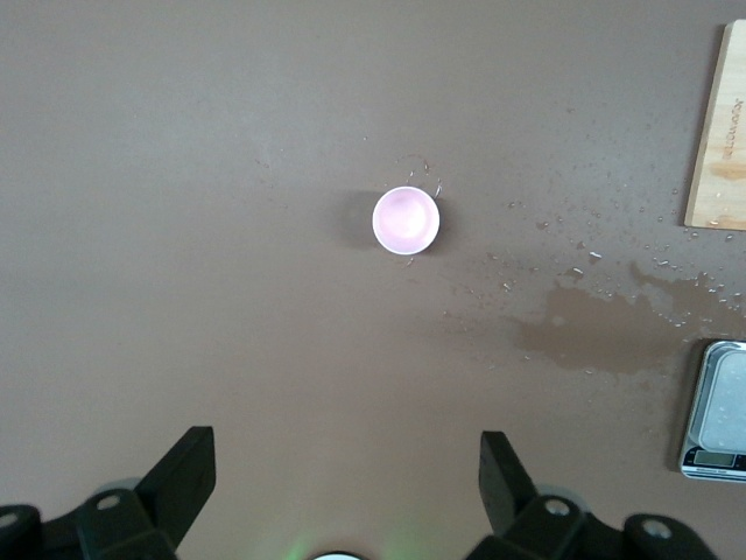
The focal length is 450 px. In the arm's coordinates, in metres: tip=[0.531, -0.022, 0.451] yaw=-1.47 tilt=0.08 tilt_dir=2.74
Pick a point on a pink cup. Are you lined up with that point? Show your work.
Pink cup: at (405, 215)
Going straight down, the gripper lands at: (382, 276)
Error right in the picture ≈ 0.031 m
Error up in the picture ≈ 0.083 m
Picture right, in the arm's axes = (cos(yaw), sin(yaw)) = (cos(-1.47), sin(-1.47)) = (0.101, -0.995)
Picture up, in the arm's axes = (-sin(yaw), cos(yaw)) = (0.995, 0.101)
Move = error right × picture right + error up × picture up = 0.031 × (0.101, -0.995) + 0.083 × (0.995, 0.101) = (0.086, -0.022) m
Target = tip + move = (0.531, -0.022) + (0.086, -0.022) = (0.617, -0.044) m
Length of the move = √(0.086² + (-0.022)²) = 0.089 m
Lined up (within 0.02 m)? 0.089 ≥ 0.02, so no
